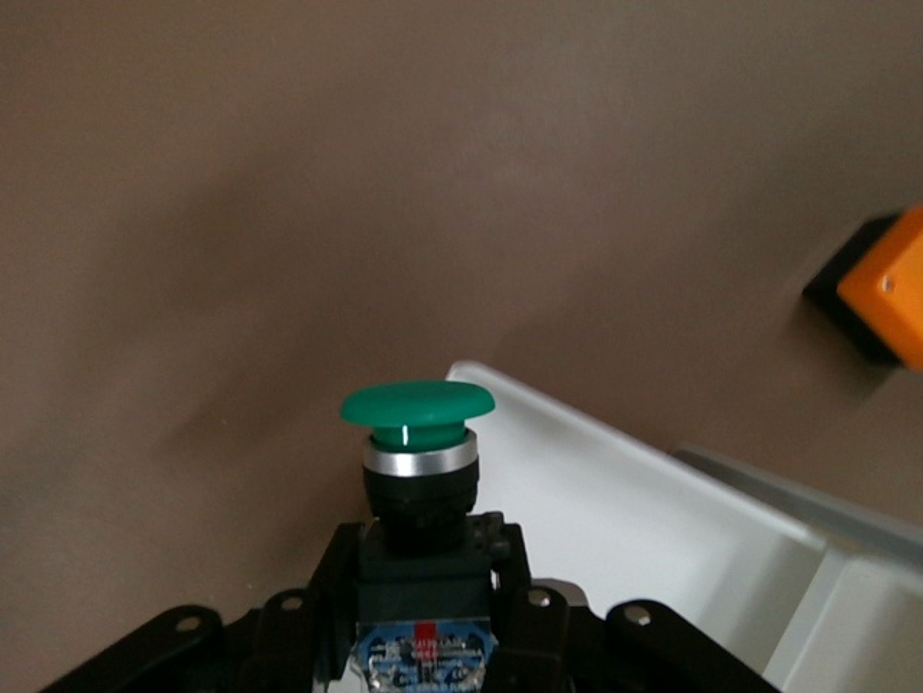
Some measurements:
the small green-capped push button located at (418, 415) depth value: 5.2in
